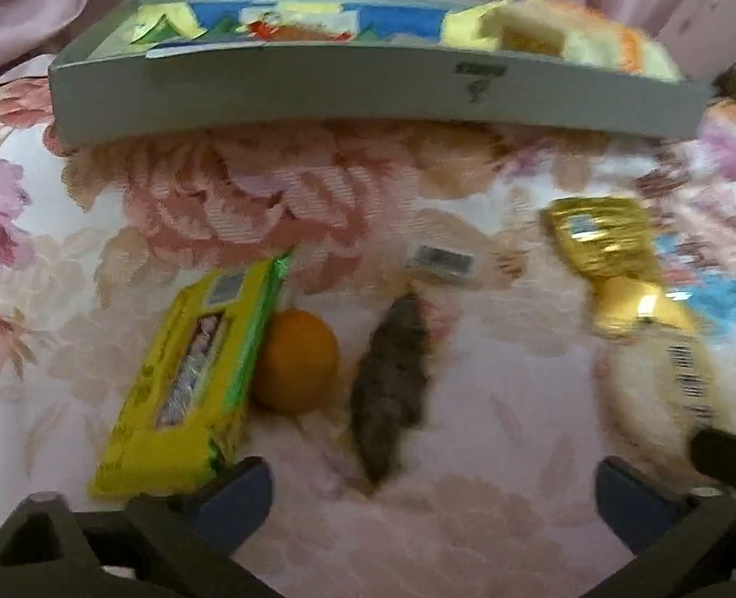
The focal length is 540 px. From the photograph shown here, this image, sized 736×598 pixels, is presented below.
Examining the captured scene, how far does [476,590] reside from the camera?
0.462 ft

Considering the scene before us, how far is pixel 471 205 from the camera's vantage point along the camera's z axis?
0.278 m

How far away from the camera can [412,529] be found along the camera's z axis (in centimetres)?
15.7

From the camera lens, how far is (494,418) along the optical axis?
7.57 inches

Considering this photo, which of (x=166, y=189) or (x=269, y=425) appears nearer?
(x=269, y=425)

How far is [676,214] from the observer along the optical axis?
32.8 cm

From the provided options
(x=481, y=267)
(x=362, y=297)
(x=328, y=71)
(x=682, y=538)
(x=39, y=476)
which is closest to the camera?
(x=682, y=538)

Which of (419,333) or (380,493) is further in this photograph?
(419,333)

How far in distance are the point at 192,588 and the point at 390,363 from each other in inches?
5.39

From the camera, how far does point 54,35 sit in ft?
1.038

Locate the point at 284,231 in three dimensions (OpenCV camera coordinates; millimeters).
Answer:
(-39, -31, 247)

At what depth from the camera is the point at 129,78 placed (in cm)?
17.9

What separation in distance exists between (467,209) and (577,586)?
19.4cm

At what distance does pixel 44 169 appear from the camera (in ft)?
0.713

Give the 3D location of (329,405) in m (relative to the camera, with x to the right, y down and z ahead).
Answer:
(-0.014, 0.038, 0.191)

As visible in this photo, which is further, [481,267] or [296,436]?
[481,267]

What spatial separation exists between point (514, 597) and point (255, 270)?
0.458ft

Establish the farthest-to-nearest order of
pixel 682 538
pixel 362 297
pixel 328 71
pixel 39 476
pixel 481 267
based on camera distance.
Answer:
1. pixel 481 267
2. pixel 362 297
3. pixel 328 71
4. pixel 39 476
5. pixel 682 538

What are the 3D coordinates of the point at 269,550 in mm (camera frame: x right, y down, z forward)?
(-31, 74, 146)

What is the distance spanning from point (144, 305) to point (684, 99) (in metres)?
0.297

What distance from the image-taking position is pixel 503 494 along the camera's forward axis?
6.62 inches

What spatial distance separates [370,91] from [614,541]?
0.194m

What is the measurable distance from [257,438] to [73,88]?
0.150 m
